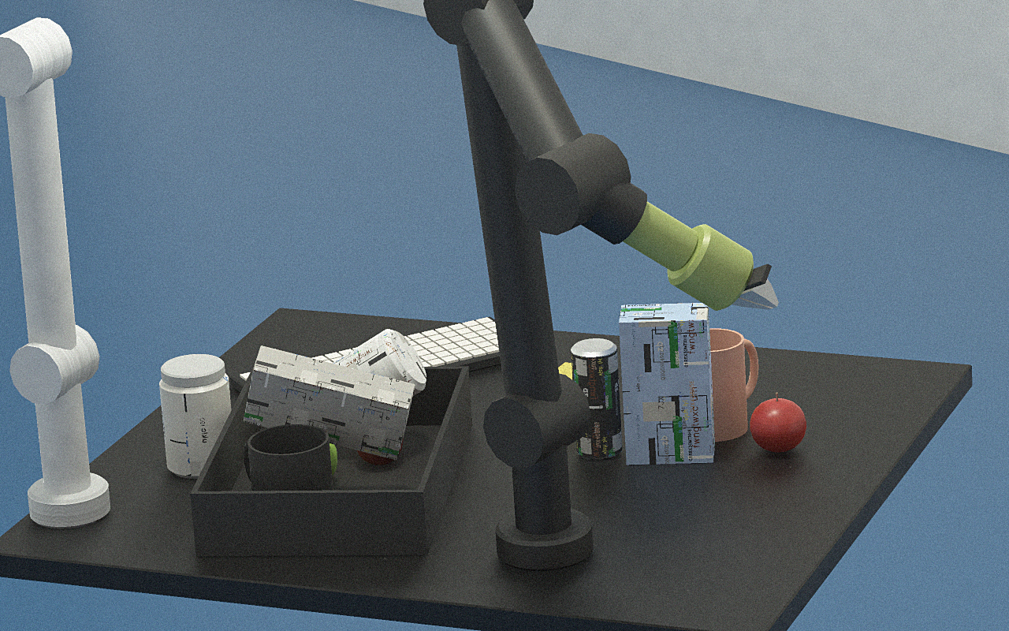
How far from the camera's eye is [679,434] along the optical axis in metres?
4.726

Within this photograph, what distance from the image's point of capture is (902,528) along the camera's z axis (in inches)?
245.68

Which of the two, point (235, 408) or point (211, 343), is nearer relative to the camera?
point (235, 408)

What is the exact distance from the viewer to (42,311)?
4.595 meters

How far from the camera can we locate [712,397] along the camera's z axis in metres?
4.752

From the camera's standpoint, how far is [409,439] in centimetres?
485.2

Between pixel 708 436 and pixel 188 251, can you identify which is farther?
pixel 188 251

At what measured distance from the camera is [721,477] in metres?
4.694

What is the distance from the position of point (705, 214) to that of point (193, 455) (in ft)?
9.847

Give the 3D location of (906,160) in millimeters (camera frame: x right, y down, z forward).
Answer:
(768, -296, 7887)

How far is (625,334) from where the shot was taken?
15.382 feet

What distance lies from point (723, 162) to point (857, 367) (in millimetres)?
2971

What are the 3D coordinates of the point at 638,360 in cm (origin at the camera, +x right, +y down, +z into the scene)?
(15.3, 5.2, 469.9)

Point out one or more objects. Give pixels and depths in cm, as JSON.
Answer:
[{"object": "jar", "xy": [192, 410], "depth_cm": 475.0}, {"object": "can", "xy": [601, 396], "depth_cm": 473.2}]

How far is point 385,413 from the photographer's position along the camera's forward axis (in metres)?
4.623

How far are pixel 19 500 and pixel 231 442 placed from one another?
187.7cm

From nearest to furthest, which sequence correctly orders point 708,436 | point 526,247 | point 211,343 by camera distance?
point 526,247 < point 708,436 < point 211,343

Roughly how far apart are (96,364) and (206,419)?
0.165 meters
